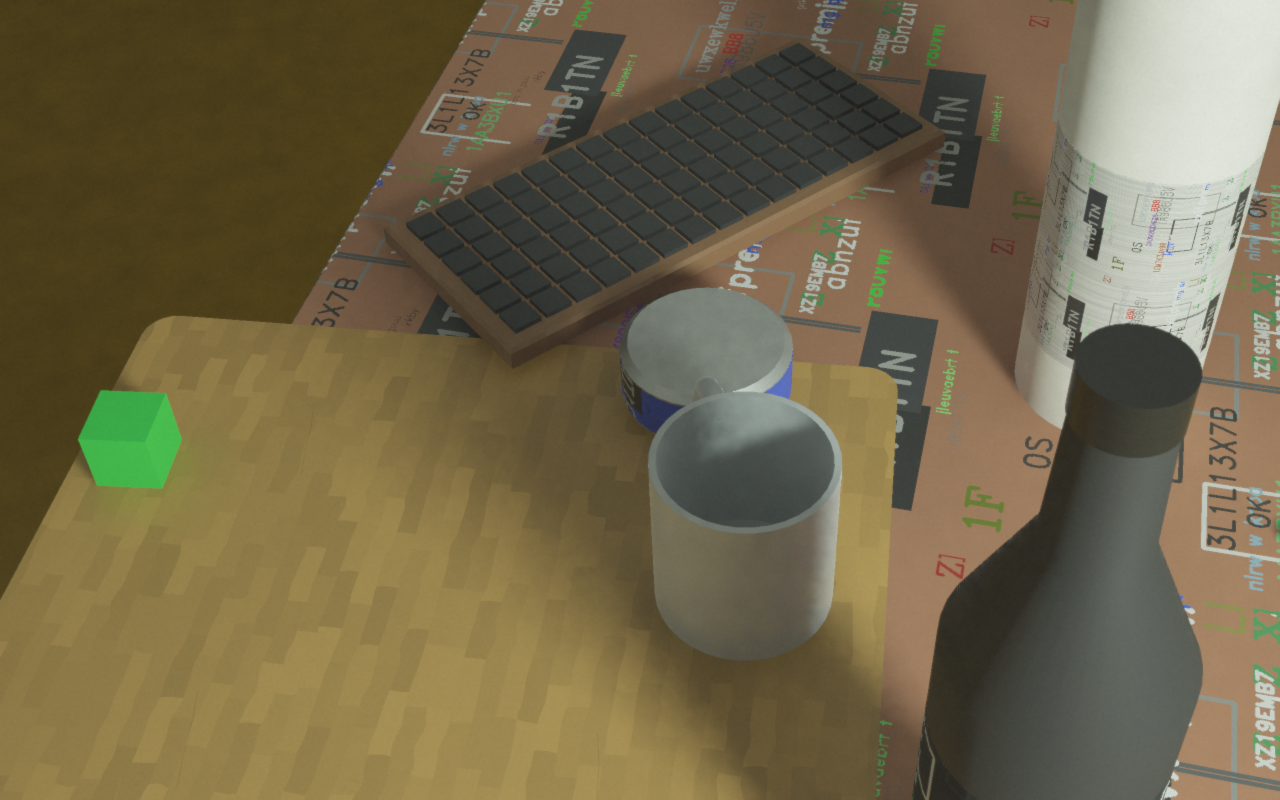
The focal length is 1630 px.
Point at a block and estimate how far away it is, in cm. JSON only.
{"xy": [130, 439], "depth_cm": 76.6}
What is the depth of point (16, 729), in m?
0.692
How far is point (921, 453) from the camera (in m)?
0.785
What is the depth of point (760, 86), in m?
0.978
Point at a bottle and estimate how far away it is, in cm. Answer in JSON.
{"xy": [1077, 606], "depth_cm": 43.2}
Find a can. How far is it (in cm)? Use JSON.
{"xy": [700, 348], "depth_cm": 79.2}
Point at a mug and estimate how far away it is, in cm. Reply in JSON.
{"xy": [744, 486], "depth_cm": 73.8}
